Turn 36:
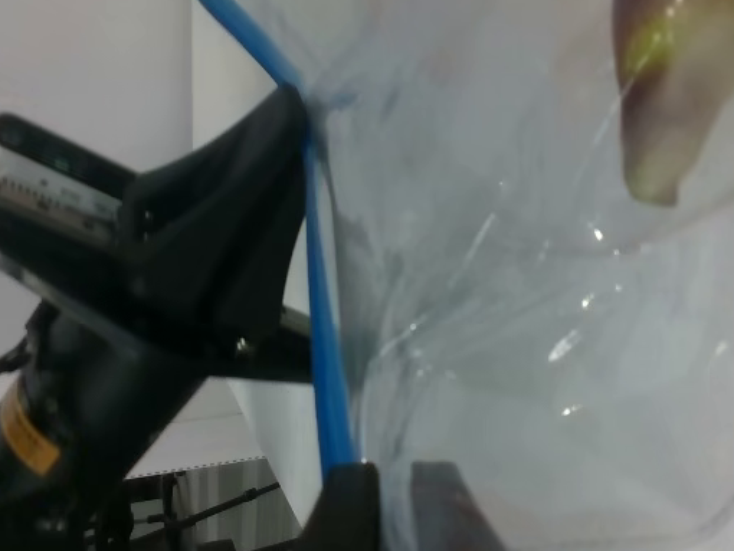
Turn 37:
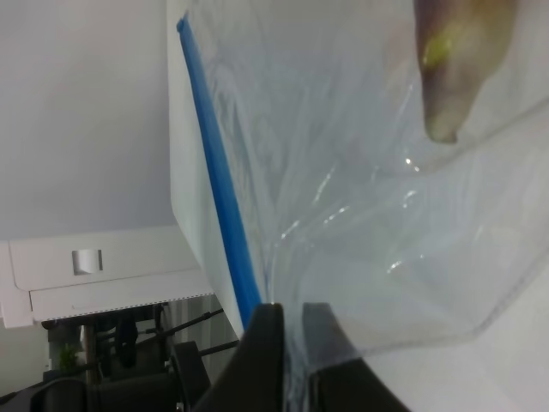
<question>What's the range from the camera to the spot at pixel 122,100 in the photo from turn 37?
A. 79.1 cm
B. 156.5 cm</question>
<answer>A</answer>
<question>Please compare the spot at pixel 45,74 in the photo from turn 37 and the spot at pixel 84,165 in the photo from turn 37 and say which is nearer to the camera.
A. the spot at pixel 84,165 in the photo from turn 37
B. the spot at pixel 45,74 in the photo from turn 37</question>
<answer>B</answer>
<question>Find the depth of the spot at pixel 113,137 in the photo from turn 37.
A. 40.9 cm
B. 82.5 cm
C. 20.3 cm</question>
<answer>B</answer>
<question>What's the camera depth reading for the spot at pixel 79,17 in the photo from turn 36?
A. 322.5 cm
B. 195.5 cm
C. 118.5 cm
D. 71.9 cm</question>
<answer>D</answer>
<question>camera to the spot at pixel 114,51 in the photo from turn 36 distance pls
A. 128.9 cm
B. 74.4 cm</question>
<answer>B</answer>
